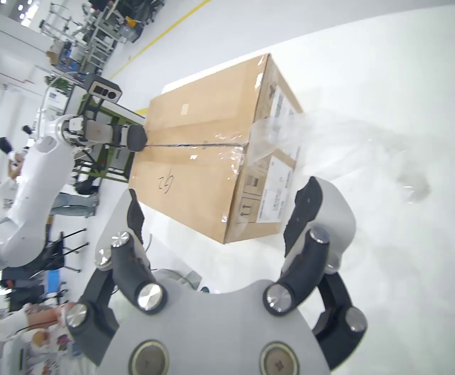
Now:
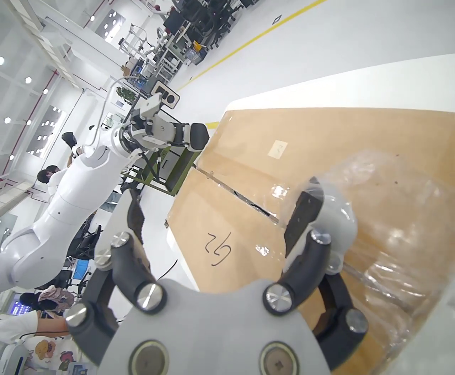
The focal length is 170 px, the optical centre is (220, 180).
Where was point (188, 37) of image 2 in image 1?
[119, 13]
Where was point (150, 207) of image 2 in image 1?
[113, 200]
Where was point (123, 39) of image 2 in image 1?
[44, 21]
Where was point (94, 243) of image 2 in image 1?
[60, 250]
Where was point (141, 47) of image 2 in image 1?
[66, 28]
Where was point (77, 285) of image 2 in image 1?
[54, 297]
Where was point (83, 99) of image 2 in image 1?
[7, 96]
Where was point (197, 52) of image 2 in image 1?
[132, 28]
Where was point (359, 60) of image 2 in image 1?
[284, 34]
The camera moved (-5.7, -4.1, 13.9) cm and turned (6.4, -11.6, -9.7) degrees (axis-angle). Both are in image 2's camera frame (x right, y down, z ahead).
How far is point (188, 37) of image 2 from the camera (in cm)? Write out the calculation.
Same point in image 1: (119, 13)
Lens distortion: too large to triangulate
Depth ~ 356.3 cm
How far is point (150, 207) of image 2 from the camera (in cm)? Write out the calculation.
Same point in image 1: (113, 200)
Lens distortion: small
Corrected for the turn = (113, 200) rotated by (-6.4, 11.6, 9.7) degrees = (152, 202)
Disparity in y = 202 - 207 = -5 px, too small to triangulate
Depth ~ 260.3 cm
